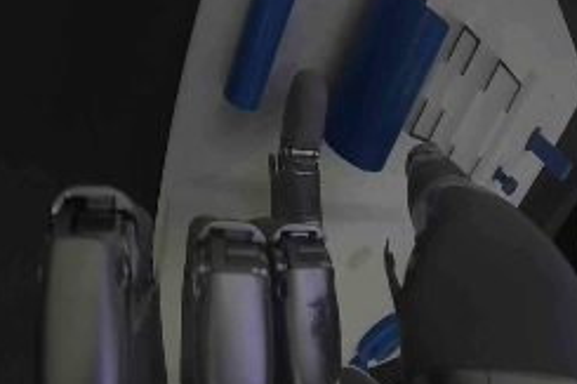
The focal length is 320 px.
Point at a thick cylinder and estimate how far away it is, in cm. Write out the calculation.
Position in the image: (382, 74)
Edge pixels: (343, 59), (418, 94)
Span in the image = sqrt((418 - 343)**2 + (94 - 59)**2) = 83 px
Physical span ~ 3.3 cm
Depth = focal length * physical span / span in the image = 320 * 3.3 / 83 = 12.7 cm
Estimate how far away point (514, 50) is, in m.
0.197
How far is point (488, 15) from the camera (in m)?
0.168
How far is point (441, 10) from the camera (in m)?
0.151
